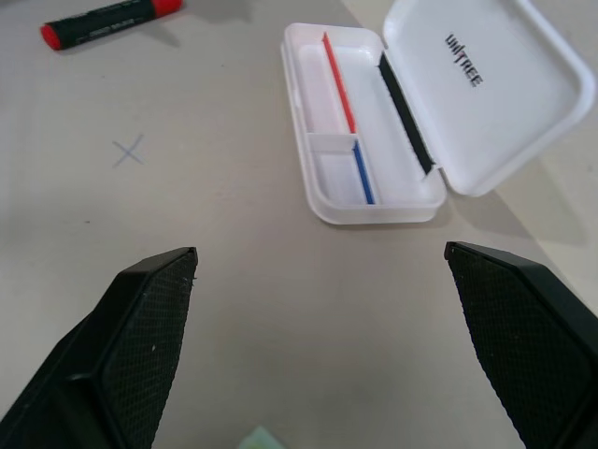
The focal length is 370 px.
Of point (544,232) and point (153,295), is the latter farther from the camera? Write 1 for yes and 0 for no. 0
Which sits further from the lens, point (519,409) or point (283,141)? Point (283,141)
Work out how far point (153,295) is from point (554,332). 7.2 centimetres
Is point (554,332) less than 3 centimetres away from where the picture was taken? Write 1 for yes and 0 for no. 0
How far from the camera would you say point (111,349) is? 5.8 centimetres
